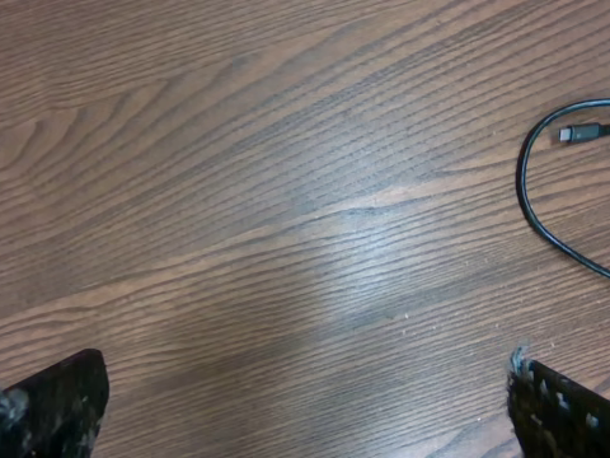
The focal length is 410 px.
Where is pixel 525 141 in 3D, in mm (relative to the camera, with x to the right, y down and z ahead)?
(151, -60, 278)

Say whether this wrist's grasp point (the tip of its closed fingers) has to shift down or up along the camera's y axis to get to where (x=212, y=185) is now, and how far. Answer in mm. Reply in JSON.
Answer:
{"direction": "up", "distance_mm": 63}

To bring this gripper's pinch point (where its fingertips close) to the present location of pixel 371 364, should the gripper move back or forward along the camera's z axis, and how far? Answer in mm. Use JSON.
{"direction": "forward", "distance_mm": 171}

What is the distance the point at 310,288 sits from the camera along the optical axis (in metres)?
0.27

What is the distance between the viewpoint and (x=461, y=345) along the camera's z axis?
0.27 meters

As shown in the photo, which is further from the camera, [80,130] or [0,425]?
[80,130]

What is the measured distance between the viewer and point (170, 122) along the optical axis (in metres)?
0.28

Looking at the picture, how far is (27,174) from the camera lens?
284mm

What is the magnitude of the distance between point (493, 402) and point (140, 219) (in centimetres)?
26.1

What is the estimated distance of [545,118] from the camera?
27.6cm

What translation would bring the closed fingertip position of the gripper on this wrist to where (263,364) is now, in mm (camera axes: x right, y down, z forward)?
(-28, 54, 172)

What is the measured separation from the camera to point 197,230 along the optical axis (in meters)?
0.28

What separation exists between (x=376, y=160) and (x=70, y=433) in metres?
0.23

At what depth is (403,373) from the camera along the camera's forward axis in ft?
0.87

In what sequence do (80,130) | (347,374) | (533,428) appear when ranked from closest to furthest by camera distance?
1. (533,428)
2. (347,374)
3. (80,130)

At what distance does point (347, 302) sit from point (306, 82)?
15.3 cm

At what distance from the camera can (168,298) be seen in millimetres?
273

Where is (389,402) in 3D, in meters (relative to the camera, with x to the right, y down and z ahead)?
(0.054, 0.111, 0.263)

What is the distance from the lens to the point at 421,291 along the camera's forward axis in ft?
0.89

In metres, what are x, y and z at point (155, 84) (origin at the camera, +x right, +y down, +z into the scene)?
(-0.104, -0.100, 0.289)

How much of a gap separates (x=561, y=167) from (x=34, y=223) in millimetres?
359

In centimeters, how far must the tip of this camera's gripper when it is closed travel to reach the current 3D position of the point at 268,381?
18.4

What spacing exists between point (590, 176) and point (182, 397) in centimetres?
31.0

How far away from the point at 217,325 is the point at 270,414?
6.6cm

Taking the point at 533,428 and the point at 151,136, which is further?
the point at 151,136

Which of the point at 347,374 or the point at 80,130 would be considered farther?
the point at 80,130

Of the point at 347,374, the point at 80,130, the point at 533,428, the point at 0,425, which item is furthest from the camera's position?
the point at 80,130
